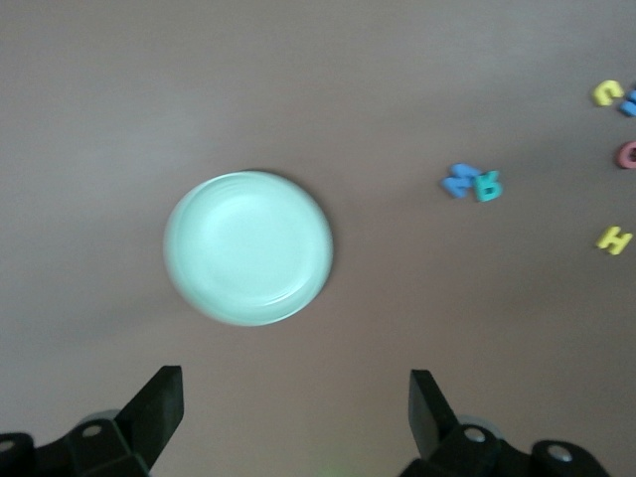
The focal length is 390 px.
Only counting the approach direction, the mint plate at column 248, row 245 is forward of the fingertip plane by 33.9 centimetres.
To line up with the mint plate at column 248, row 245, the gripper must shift left.
